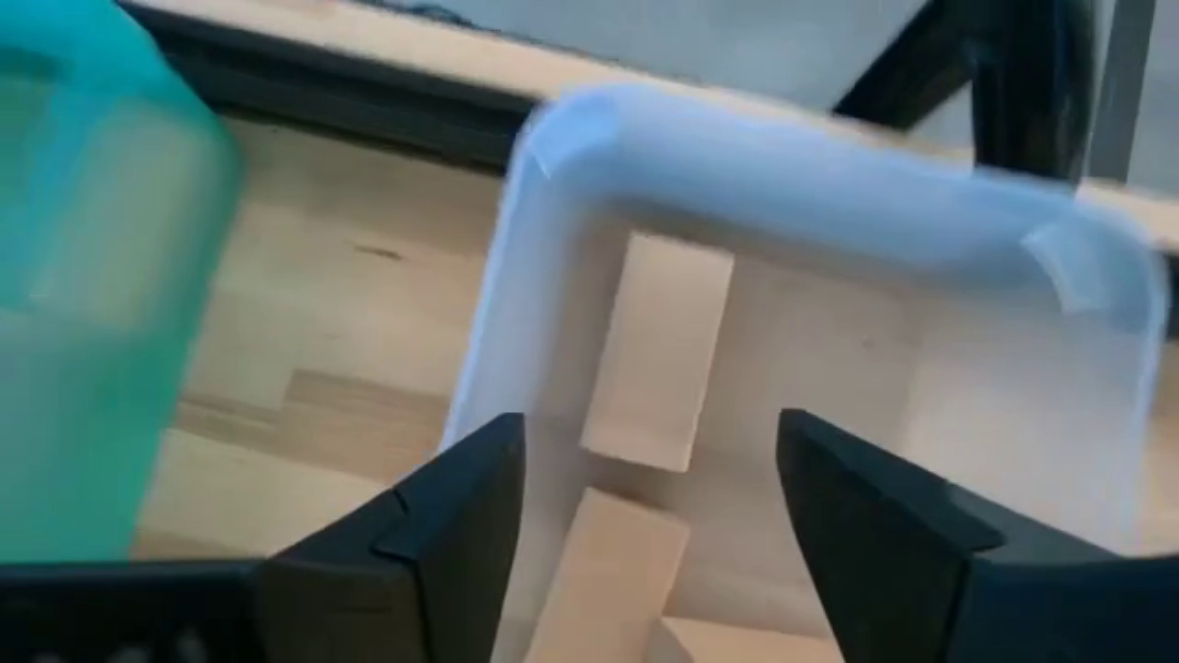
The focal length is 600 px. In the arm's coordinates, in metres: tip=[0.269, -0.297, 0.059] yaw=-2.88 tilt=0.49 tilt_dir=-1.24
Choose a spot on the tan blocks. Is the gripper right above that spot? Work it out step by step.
Tan blocks: at (656, 350)
Where the gripper would land: (648, 426)
Gap right in the picture ≈ 0.002 m
Gap up in the picture ≈ 0.020 m
Picture right, in the arm's axes = (cos(yaw), sin(yaw)) = (cos(-2.88), sin(-2.88)) = (-0.966, -0.259)
Picture up, in the arm's axes = (-sin(yaw), cos(yaw)) = (0.259, -0.966)
Move = gap right * picture right + gap up * picture up = 0.002 * (-0.966, -0.259) + 0.020 * (0.259, -0.966) = (0.003, -0.020) m
Target = tip + move = (0.269, -0.297) + (0.003, -0.020) = (0.272, -0.317) m
Distance to move = sqrt(0.003^2 + (-0.020)^2) = 0.02022 m
Lined up (within 0.02 m)? 0.02022 >= 0.02, so no
